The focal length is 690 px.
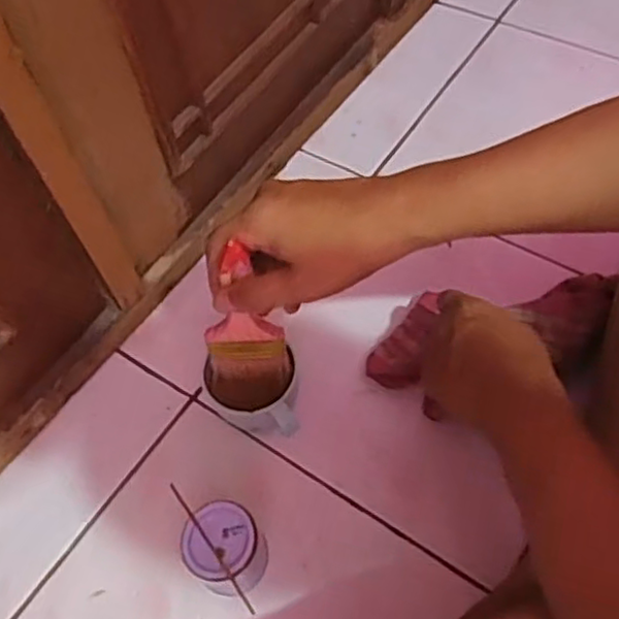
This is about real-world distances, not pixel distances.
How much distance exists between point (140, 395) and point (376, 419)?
212 millimetres

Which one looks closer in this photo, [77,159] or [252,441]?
[77,159]

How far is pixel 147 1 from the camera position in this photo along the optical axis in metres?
0.499

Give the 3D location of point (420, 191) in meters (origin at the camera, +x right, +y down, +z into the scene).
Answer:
(0.062, -0.066, 0.390)

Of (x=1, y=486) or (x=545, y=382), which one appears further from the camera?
(x=1, y=486)

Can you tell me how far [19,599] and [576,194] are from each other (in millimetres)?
498

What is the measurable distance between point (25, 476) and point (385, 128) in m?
0.508

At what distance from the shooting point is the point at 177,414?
0.607 meters

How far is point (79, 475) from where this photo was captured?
584mm

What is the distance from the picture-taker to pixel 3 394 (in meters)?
0.561

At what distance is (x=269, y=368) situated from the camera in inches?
21.24

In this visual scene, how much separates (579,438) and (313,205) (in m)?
0.211

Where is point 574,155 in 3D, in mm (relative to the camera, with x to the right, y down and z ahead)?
(141, -82, 372)

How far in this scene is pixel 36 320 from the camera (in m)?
0.559

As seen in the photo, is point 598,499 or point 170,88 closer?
point 598,499

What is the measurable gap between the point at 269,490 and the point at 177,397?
12.3 cm

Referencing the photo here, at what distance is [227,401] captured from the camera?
54.2 centimetres

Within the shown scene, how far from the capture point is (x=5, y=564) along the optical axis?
55.4 cm

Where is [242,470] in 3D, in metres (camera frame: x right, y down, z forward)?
(-0.055, 0.132, 0.571)

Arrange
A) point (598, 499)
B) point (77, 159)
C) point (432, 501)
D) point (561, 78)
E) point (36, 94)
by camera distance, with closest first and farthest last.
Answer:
point (598, 499)
point (36, 94)
point (77, 159)
point (432, 501)
point (561, 78)

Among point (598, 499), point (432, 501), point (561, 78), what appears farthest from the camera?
point (561, 78)

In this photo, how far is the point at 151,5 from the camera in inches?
19.89

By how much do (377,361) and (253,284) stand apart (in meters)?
0.207
